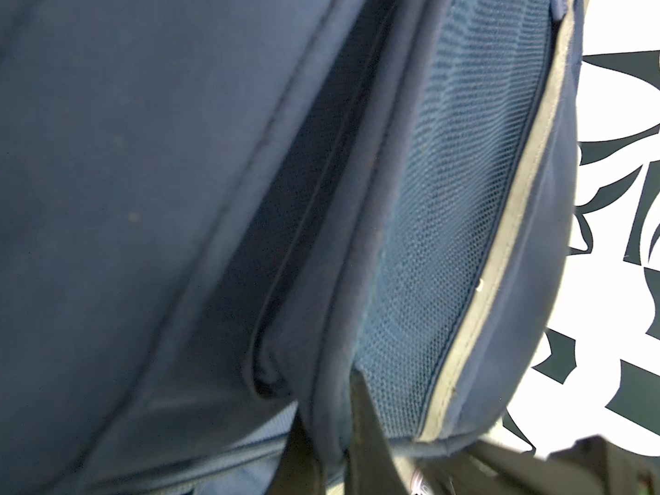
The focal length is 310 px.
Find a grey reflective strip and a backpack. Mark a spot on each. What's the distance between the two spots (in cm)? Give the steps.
Grey reflective strip: pixel (538, 139), depth ≈ 13.2 cm
Backpack: pixel (102, 136), depth ≈ 4.9 cm
Offset in the image plane ≈ 12.7 cm
Depth offset = 13.2 - 4.9 = 8.3 cm
Straight-line distance = √(offset in the image plane² + depth offset²) = √(12.7² + 8.3²) = 15.2 cm
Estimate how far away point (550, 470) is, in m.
0.134
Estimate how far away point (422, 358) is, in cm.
11.1
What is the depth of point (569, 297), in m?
0.612
